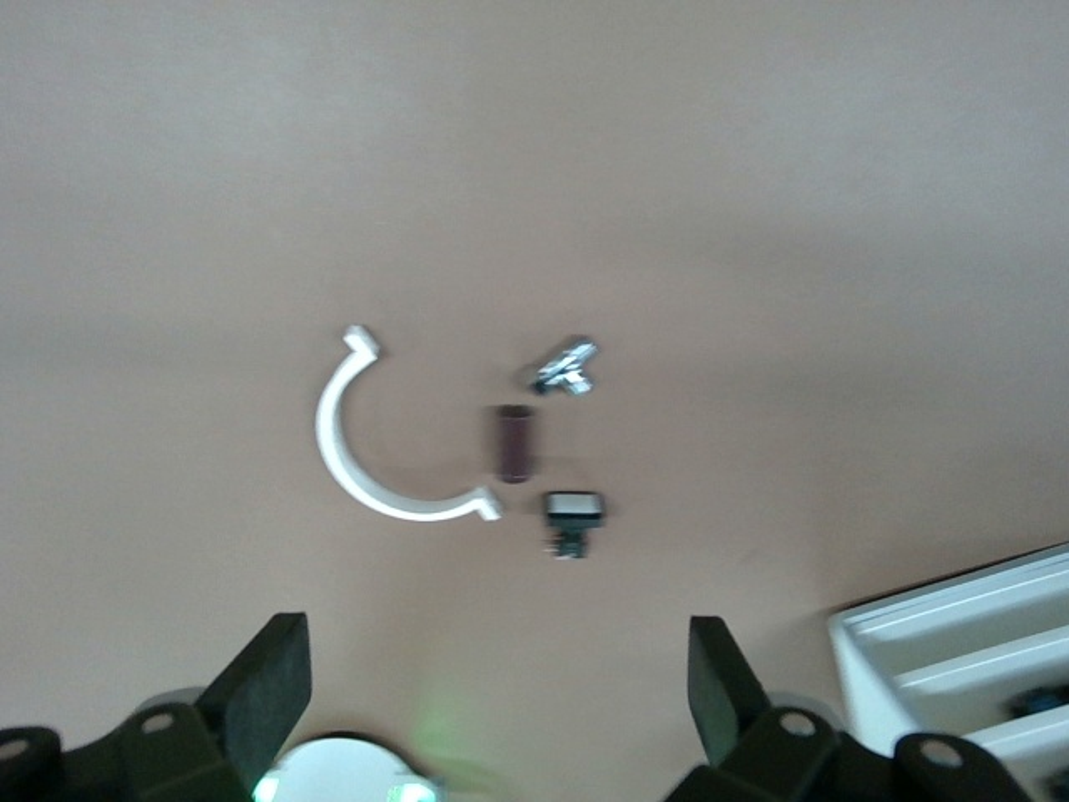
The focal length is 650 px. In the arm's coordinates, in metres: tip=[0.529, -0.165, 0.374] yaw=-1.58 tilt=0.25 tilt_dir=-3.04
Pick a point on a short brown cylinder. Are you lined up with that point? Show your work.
Short brown cylinder: pixel (513, 416)
Spot straight below the gripper: (512, 329)
Gap right in the picture ~ -0.001 m
Gap up in the picture ~ -0.071 m
Picture right, in the arm's axes = (cos(yaw), sin(yaw)) = (cos(-1.58), sin(-1.58)) = (-0.009, -1.000)
Picture up, in the arm's axes = (-sin(yaw), cos(yaw)) = (1.000, -0.009)
Move = gap right * picture right + gap up * picture up = -0.001 * (-0.009, -1.000) + (-0.071) * (1.000, -0.009) = (-0.071, 0.002) m
New position = tip + move = (0.529, -0.165) + (-0.071, 0.002) = (0.458, -0.163) m
Length of the move = sqrt((-0.071)**2 + 0.002**2) = 0.071 m
Lined up (within 0.02 m)? 0.071 >= 0.02, so no
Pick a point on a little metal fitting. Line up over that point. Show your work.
Little metal fitting: pixel (562, 371)
Spot straight below the gripper: (512, 329)
Gap right in the picture ~ 0.039 m
Gap up in the picture ~ -0.033 m
Picture right, in the arm's axes = (cos(yaw), sin(yaw)) = (cos(-1.58), sin(-1.58)) = (-0.009, -1.000)
Picture up, in the arm's axes = (-sin(yaw), cos(yaw)) = (1.000, -0.009)
Move = gap right * picture right + gap up * picture up = 0.039 * (-0.009, -1.000) + (-0.033) * (1.000, -0.009) = (-0.033, -0.039) m
New position = tip + move = (0.529, -0.165) + (-0.033, -0.039) = (0.496, -0.204) m
Length of the move = sqrt((-0.033)**2 + (-0.039)**2) = 0.051 m
Lined up before the move (within 0.02 m)? 0.051 >= 0.02, so no
